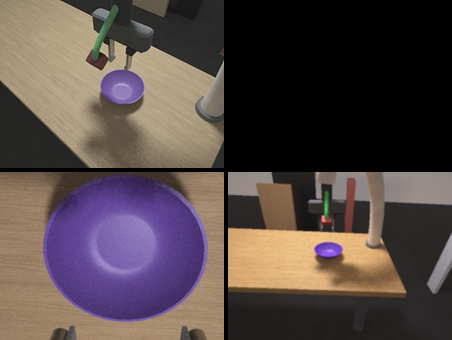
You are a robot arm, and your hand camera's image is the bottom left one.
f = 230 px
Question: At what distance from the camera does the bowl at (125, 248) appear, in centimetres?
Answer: Estimated at 23.8 centimetres.

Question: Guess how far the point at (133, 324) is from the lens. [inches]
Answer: I'd say 11.5 inches.

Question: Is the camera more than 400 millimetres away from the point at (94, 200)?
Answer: No

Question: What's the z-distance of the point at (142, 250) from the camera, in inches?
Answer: It's roughly 9.3 inches from the lens.

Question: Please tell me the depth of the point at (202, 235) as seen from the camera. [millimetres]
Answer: It's 184 millimetres away.

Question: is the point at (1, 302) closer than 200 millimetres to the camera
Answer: No

